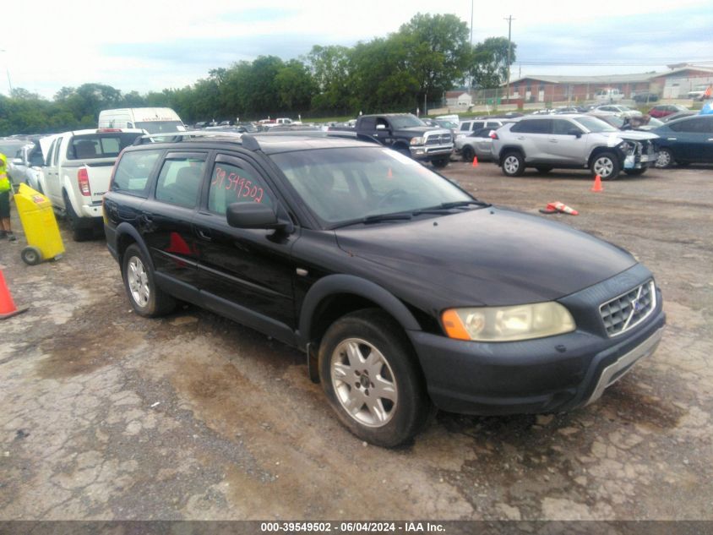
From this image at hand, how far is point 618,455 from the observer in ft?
9.87

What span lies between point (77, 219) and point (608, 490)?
884 centimetres

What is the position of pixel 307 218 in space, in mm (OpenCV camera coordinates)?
(-309, -312, 3463)

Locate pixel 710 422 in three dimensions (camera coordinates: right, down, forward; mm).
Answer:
(2127, 928, 3260)

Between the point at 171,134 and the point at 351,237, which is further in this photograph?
the point at 171,134

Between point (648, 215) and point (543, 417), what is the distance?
25.0ft

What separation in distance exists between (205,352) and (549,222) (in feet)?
9.60

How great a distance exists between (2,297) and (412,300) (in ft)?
16.2

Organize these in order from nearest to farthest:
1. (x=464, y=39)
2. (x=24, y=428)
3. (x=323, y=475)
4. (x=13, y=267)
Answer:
(x=323, y=475), (x=24, y=428), (x=13, y=267), (x=464, y=39)

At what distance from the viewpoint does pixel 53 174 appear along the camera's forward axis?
32.6ft

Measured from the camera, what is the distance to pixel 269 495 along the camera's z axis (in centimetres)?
281

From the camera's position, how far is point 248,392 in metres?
3.88

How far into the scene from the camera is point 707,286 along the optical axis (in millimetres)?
5642

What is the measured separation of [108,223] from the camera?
578 centimetres

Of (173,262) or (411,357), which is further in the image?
(173,262)

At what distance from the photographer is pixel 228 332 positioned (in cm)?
497

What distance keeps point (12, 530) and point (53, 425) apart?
3.29 ft

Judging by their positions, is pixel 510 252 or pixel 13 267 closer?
pixel 510 252

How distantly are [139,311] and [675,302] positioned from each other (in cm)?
526

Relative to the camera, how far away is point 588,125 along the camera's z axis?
1449 centimetres

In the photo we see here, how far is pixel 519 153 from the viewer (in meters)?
15.9

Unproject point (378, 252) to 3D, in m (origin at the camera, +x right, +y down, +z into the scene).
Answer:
(0.13, -0.09, 3.06)

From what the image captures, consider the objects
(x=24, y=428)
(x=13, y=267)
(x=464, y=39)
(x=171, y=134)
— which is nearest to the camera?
(x=24, y=428)
